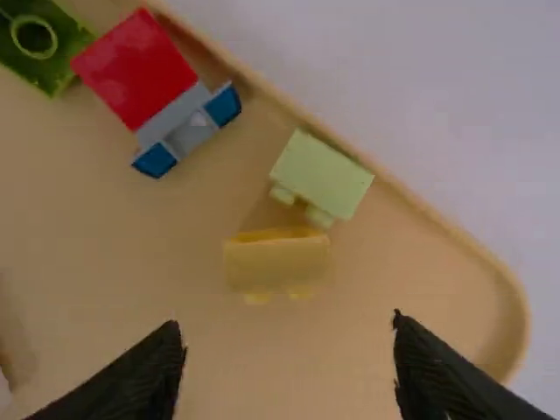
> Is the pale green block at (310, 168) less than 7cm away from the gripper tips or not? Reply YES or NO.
YES
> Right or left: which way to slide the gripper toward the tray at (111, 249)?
left
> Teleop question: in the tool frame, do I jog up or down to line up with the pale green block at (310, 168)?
up
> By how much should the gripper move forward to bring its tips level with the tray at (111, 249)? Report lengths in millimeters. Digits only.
55
